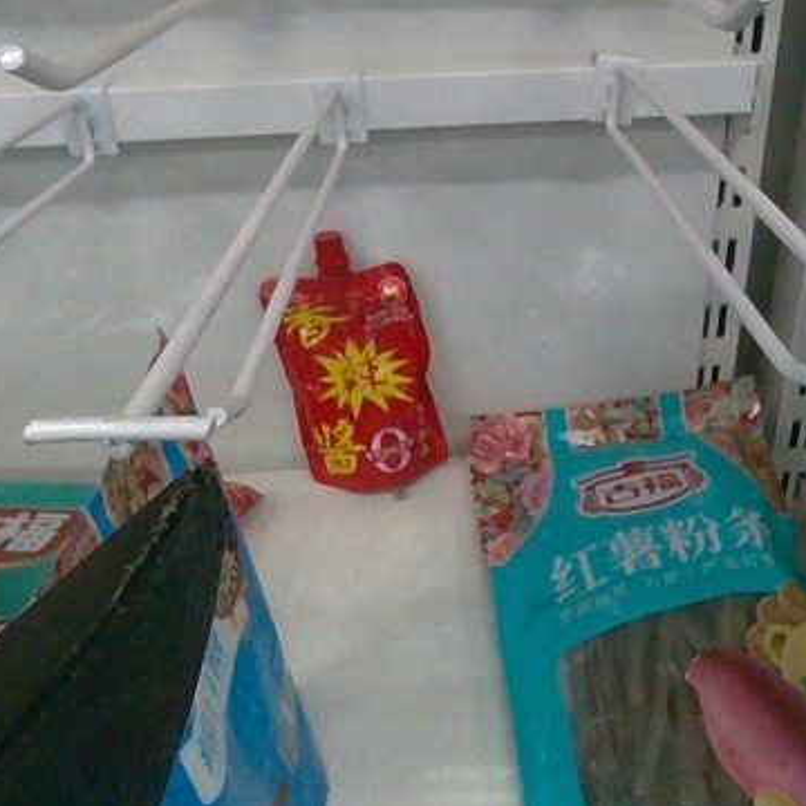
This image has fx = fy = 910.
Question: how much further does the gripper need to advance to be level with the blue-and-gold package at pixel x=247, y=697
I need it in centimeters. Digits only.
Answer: 15

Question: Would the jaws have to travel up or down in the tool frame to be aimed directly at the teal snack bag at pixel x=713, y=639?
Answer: down

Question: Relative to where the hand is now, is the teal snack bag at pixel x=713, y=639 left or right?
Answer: right

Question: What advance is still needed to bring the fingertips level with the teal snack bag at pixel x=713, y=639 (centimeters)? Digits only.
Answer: 21

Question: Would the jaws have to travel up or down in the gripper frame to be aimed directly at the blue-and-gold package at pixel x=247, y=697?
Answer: down

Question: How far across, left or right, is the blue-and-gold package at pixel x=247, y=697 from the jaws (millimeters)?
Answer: 111 left

